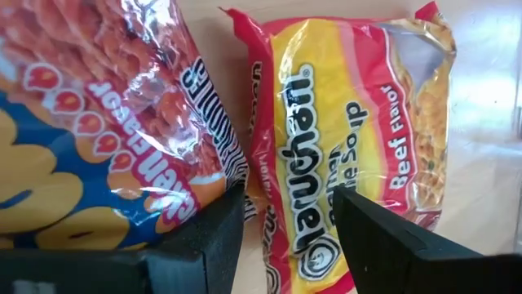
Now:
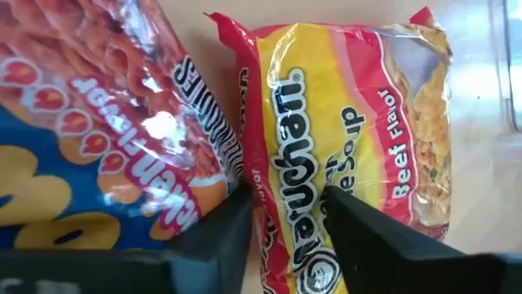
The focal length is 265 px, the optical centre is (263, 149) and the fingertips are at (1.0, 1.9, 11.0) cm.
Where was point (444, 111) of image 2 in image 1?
[444, 107]
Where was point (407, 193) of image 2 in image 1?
[405, 183]
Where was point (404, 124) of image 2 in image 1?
[405, 119]
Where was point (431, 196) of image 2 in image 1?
[427, 185]
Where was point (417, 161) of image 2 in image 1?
[415, 153]
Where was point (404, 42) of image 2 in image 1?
[410, 39]
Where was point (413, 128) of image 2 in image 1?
[413, 122]
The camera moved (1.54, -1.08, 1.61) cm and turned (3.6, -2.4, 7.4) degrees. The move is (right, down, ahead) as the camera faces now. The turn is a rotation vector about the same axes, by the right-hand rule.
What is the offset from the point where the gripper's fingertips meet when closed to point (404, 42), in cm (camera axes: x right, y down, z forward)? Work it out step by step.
Same point in image 1: (410, 39)
Lens distortion: small
Without the rotation = (410, 39) rotated by (-3.6, 2.4, -7.4) degrees = (406, 37)
Shift in y = 37 − 42 = -5 px, too small to triangulate
Estimated depth ≈ 13.1 cm
Right of the camera ≈ 7.1 cm
Down from the camera ≈ -5.4 cm
Offset = (right, down, depth) − fingertips = (7.1, -5.4, 13.1) − (1.0, 1.9, 11.0) = (6.1, -7.3, 2.1) cm
Between the fingers? no
